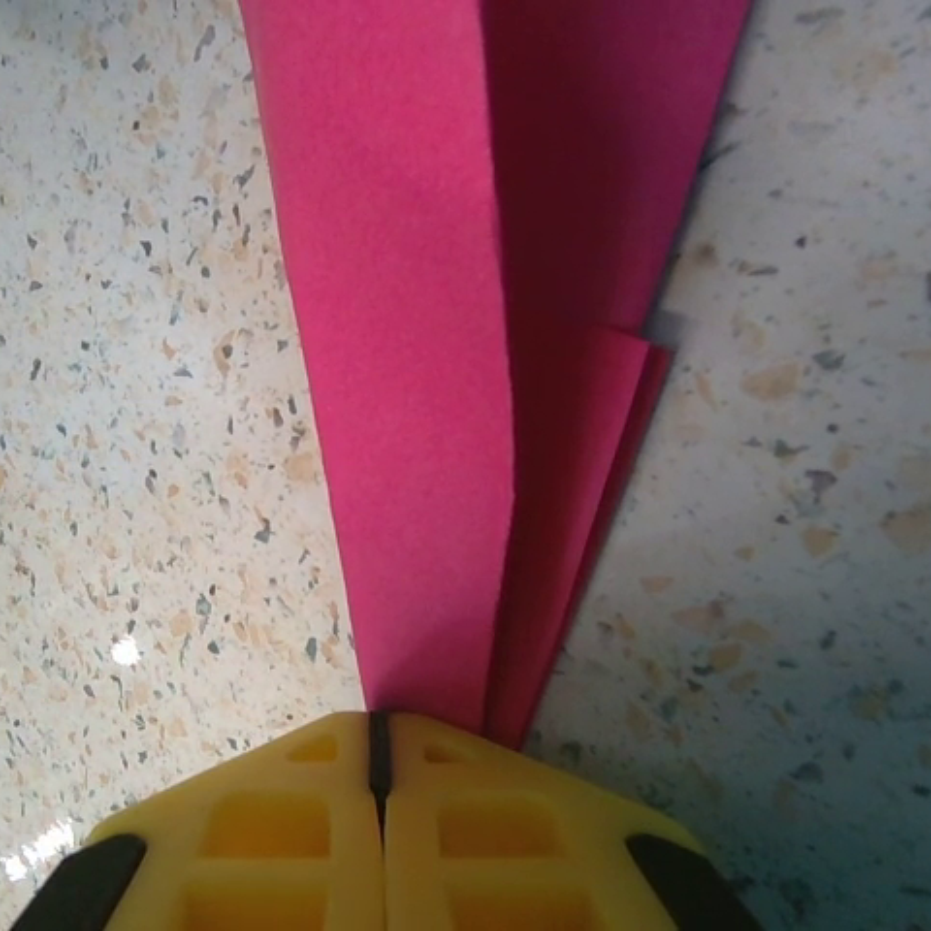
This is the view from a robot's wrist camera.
Input: Robot, is the paper at <480, 163> under 10 centimeters from your finger tips? True or false?
Output: true
